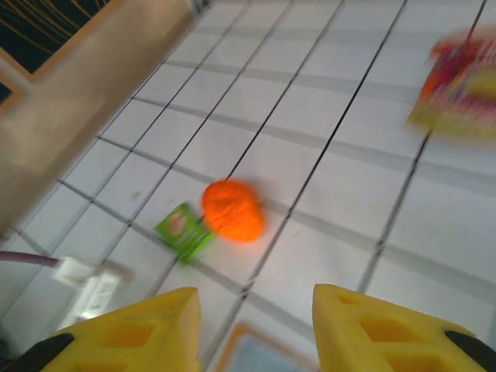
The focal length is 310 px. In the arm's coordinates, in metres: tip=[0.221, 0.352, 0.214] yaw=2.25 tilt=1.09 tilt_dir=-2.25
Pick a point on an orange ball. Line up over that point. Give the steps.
Orange ball: at (232, 211)
Spot straight below the gripper: (350, 356)
Gap right in the image: about -0.084 m
Gap up in the image: about 0.130 m
Image right, in the arm's axes = (cos(yaw), sin(yaw)) = (cos(2.25), sin(2.25)) = (-0.628, 0.778)
Image up, in the arm's axes = (-sin(yaw), cos(yaw)) = (-0.778, -0.628)
Move = gap right * image right + gap up * image up = -0.084 * (-0.628, 0.778) + 0.130 * (-0.778, -0.628) = (-0.048, -0.147) m
Goal = tip + move = (0.221, 0.352) + (-0.048, -0.147) = (0.173, 0.205) m
Distance to move = sqrt((-0.048)^2 + (-0.147)^2) = 0.155 m
Lined up to begin with (within 0.02 m)? 0.155 >= 0.02, so no
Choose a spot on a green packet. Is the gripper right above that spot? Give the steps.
Green packet: at (184, 230)
Spot straight below the gripper: (350, 356)
Gap right in the image: about -0.162 m
Gap up in the image: about 0.136 m
Image right, in the arm's axes = (cos(yaw), sin(yaw)) = (cos(2.25), sin(2.25)) = (-0.628, 0.778)
Image up, in the arm's axes = (-sin(yaw), cos(yaw)) = (-0.778, -0.628)
Move = gap right * image right + gap up * image up = -0.162 * (-0.628, 0.778) + 0.136 * (-0.778, -0.628) = (-0.004, -0.211) m
Goal = tip + move = (0.221, 0.352) + (-0.004, -0.211) = (0.217, 0.141) m
Distance to move = sqrt((-0.004)^2 + (-0.211)^2) = 0.211 m
Lined up (within 0.02 m)? 0.211 >= 0.02, so no
